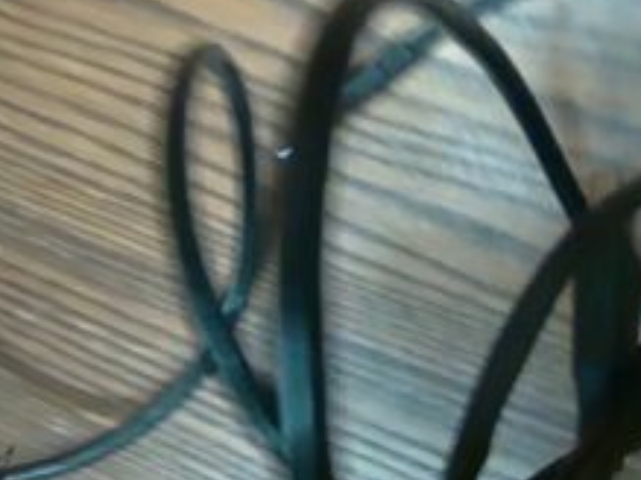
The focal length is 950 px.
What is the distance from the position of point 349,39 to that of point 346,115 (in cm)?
1.7

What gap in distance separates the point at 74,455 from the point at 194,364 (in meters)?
0.042

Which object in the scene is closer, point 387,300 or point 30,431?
point 387,300

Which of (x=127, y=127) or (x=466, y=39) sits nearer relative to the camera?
(x=466, y=39)

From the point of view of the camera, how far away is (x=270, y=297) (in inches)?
8.63

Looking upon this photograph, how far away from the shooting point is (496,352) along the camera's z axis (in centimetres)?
20.2

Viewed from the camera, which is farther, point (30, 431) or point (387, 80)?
point (30, 431)

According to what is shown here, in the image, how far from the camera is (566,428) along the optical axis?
20.2 centimetres

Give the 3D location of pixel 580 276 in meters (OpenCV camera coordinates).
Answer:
(0.053, 0.007, 0.195)

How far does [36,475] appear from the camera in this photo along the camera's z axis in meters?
0.246

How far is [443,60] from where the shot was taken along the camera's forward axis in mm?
200

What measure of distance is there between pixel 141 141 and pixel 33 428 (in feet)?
0.258

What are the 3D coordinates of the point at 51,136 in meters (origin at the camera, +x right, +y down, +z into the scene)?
(-0.066, -0.026, 0.233)

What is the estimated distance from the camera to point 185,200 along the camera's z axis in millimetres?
224

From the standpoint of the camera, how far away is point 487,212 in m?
0.201

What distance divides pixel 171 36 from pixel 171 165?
0.099ft

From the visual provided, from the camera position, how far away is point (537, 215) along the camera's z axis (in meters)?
0.198

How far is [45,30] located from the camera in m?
0.230

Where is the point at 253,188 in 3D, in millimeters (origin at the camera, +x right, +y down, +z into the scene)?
(-15, -12, 218)

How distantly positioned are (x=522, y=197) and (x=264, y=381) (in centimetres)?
7.3

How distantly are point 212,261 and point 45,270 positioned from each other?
0.149ft
